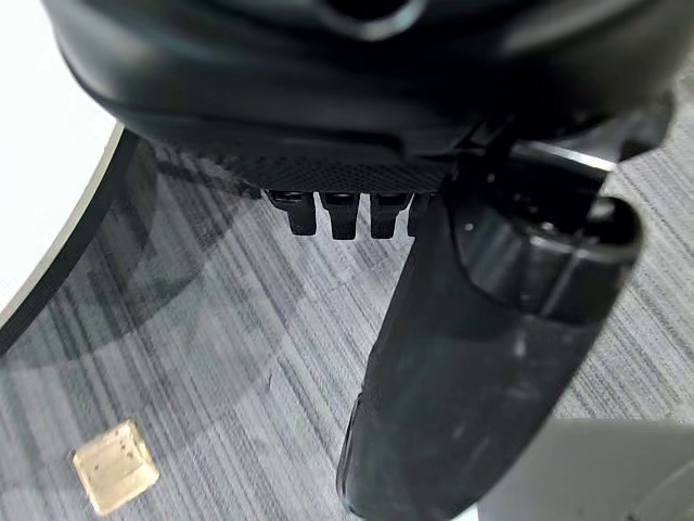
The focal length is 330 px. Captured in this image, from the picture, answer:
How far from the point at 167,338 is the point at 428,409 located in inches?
26.36

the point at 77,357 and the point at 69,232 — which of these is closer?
the point at 69,232

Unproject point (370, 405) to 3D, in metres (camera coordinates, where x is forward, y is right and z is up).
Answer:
(0.078, 0.001, -0.031)

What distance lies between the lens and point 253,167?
0.07 meters

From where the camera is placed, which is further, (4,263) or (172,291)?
(172,291)

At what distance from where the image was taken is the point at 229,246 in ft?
2.12

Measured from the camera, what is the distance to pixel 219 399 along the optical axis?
58.1 cm

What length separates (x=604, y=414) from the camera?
1.781 ft

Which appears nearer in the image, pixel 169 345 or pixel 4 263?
pixel 4 263

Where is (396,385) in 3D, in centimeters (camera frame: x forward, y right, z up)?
(6.8, 0.7, -2.3)

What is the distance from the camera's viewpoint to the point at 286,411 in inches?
22.49

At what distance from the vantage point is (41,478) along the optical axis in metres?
0.56

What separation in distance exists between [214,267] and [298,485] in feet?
1.36

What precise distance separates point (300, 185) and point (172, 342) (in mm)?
639

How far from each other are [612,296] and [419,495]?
0.202 feet

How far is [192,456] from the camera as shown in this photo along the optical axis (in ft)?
1.84

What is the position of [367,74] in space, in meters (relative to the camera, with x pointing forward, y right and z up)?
(0.045, 0.000, 0.027)

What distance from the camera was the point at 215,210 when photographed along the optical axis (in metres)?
0.67

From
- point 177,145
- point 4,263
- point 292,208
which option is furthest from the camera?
point 4,263

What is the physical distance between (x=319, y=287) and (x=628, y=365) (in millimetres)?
550

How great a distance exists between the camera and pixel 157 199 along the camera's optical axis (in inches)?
26.55

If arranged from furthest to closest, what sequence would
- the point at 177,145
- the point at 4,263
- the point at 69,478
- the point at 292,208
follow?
the point at 69,478
the point at 4,263
the point at 292,208
the point at 177,145

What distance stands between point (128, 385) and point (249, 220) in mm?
371
